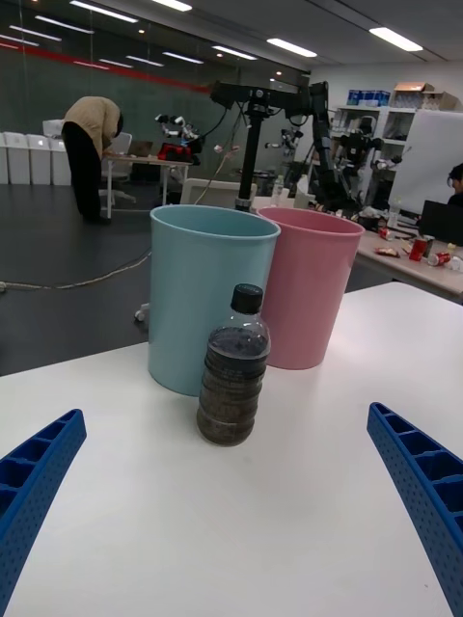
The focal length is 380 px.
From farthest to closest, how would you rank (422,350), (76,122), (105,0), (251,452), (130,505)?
(105,0) → (76,122) → (422,350) → (251,452) → (130,505)

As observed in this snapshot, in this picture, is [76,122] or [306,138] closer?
[76,122]

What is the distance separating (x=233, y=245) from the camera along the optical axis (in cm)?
41.6

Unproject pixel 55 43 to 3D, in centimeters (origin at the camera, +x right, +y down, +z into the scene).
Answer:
(-251.3, -385.3, 541.6)

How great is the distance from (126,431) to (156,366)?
10.5 centimetres

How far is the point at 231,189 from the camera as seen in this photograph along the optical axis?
2.019 metres

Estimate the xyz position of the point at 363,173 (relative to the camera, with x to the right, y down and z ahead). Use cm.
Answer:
(183.9, -189.4, 519.0)

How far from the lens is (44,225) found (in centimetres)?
425.8

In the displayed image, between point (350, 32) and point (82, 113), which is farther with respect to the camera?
point (350, 32)

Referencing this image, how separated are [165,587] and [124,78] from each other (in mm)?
7202

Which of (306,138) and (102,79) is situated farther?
(306,138)

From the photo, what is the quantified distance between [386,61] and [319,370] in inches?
302.72

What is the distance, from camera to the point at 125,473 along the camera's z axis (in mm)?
381

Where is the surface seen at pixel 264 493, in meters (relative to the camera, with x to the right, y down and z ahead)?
(0.035, 0.182, 0.376)

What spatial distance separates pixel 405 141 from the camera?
630.4 cm

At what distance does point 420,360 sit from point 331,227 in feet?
0.960

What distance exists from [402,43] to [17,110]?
5820mm

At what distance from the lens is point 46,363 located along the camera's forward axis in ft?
6.274

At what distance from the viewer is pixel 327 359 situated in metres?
0.645

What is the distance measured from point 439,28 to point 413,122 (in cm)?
122.0

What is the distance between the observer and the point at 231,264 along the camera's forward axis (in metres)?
0.427

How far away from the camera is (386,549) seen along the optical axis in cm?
33.2

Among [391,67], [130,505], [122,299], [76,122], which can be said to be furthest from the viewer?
[391,67]
